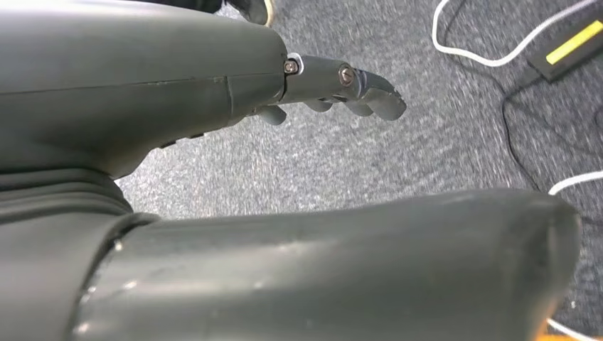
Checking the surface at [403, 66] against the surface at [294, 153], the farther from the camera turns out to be the surface at [294, 153].
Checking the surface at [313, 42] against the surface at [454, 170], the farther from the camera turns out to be the surface at [313, 42].
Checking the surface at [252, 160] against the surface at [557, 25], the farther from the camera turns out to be the surface at [252, 160].
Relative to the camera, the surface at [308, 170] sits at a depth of 20.3 inches.
